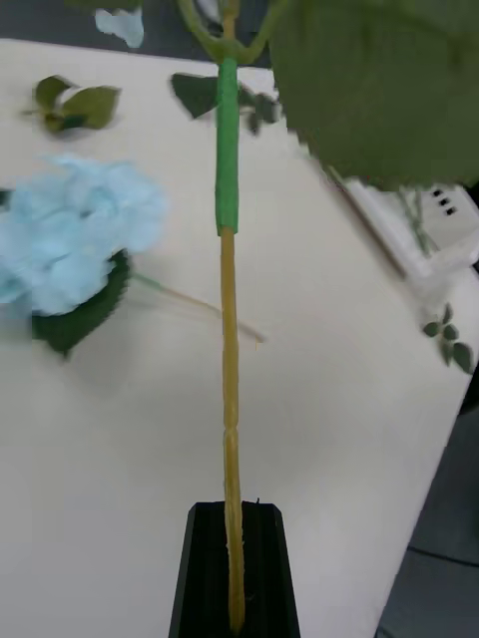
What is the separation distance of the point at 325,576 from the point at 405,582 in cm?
140.6

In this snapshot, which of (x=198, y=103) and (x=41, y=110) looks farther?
(x=198, y=103)

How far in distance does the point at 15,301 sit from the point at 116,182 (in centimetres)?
11.3

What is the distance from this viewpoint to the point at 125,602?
271mm

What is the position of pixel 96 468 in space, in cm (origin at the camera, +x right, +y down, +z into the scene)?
(-10.7, 11.4, 29.7)

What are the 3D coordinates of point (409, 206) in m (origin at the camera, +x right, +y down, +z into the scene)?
(0.389, -0.254, 0.878)

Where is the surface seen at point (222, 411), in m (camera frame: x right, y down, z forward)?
(-0.015, 0.090, 0.382)

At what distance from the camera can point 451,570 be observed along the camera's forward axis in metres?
1.609

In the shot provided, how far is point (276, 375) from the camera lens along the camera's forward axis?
44.5 cm

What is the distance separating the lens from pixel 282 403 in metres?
0.433

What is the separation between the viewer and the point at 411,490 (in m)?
0.498

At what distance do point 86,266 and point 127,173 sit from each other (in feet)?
0.269

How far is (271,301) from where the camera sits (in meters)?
0.492

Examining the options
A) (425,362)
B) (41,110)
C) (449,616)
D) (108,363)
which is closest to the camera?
(108,363)

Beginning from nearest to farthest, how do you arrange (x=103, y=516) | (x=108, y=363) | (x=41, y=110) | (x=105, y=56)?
(x=103, y=516), (x=108, y=363), (x=41, y=110), (x=105, y=56)

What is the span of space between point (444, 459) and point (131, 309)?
6.525 feet

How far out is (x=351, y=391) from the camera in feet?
1.675

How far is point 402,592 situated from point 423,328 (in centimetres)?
124.7

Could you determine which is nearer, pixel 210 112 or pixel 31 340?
pixel 31 340

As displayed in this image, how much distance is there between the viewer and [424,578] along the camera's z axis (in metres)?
1.503

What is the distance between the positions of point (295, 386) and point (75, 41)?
6.040 feet

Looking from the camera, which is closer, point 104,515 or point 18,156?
point 104,515

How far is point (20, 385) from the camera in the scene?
0.290 m
